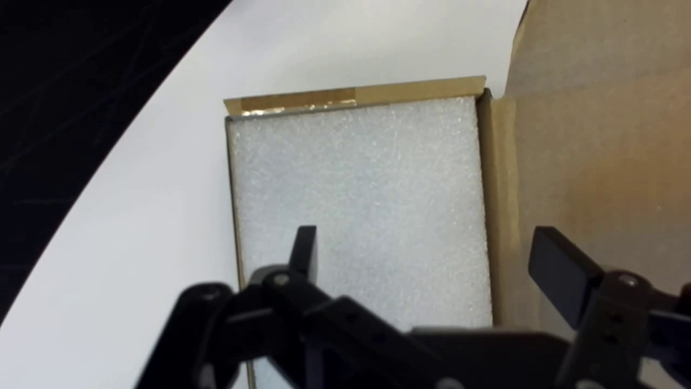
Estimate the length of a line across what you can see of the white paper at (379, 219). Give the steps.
Physical size ~ 12.2 cm
Endpoints: (236, 231), (484, 211)
Size in pixels = sqrt((484 - 236)**2 + (231 - 211)**2) = 249 px
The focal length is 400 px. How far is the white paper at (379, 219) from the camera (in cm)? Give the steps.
Depth = focal length * physical size / size in pixels = 400 * 12.2 / 249 = 19.6 cm
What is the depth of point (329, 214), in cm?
19.5
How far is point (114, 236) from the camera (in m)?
0.226
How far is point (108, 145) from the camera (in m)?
0.222
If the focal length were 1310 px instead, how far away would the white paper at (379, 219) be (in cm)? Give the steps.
Depth = focal length * physical size / size in pixels = 1310 * 12.2 / 249 = 64.2 cm
